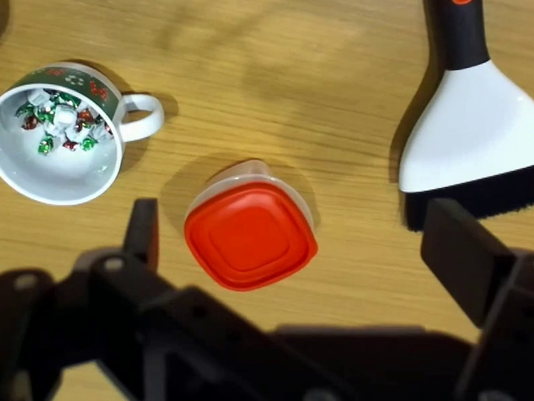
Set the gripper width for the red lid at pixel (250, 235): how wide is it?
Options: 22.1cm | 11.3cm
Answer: 11.3cm
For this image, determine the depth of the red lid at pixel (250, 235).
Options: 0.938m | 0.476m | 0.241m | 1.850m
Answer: 0.476m
